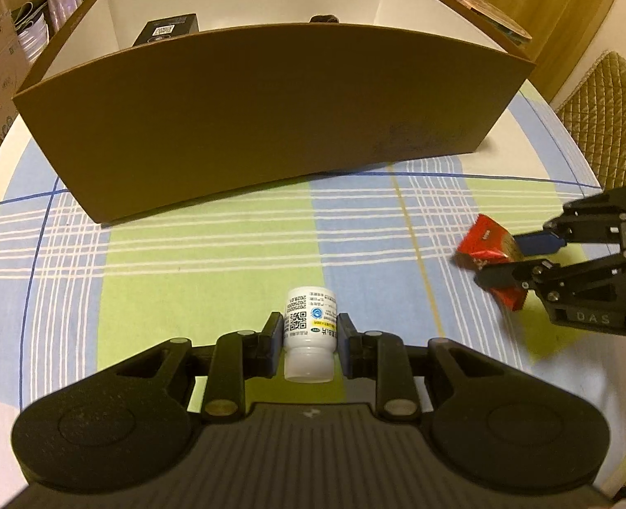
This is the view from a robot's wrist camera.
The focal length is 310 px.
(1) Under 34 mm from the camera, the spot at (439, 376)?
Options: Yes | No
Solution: No
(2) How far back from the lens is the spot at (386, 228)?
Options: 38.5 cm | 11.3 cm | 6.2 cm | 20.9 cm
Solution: 20.9 cm
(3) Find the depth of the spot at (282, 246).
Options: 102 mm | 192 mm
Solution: 192 mm
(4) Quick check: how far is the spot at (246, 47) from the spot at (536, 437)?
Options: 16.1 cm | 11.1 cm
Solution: 16.1 cm
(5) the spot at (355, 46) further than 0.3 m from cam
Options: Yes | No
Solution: No
